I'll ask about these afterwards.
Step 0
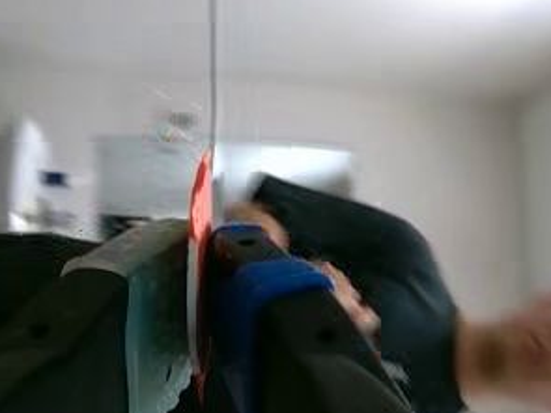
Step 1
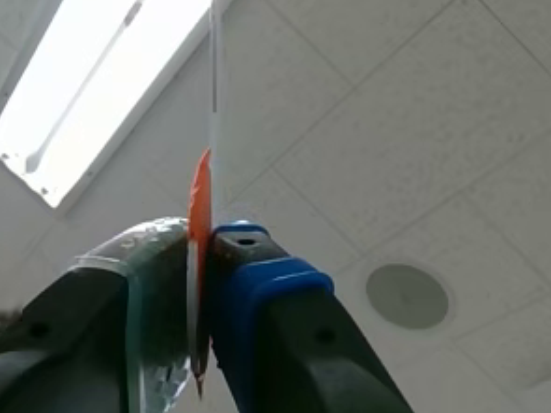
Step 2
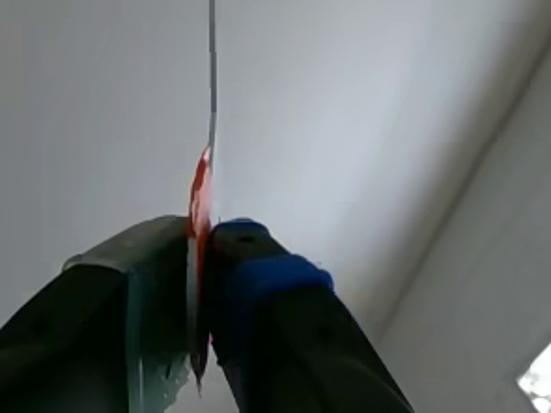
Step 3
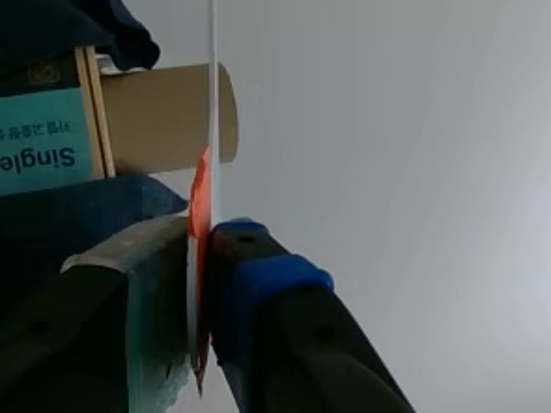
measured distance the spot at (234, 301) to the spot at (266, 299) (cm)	1
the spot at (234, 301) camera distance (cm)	11
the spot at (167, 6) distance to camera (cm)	94
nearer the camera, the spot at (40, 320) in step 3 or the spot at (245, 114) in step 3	spot at (40, 320) in step 3
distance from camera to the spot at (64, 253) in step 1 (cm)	200
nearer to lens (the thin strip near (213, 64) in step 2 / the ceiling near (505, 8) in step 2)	thin strip
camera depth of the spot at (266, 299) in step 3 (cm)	10
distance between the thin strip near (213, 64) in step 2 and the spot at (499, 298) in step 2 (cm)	115
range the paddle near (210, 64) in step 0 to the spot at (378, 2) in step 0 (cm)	63
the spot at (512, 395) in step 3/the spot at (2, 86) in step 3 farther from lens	spot at (512, 395) in step 3
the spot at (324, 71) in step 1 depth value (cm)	138
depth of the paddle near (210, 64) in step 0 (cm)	232
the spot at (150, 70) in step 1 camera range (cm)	152
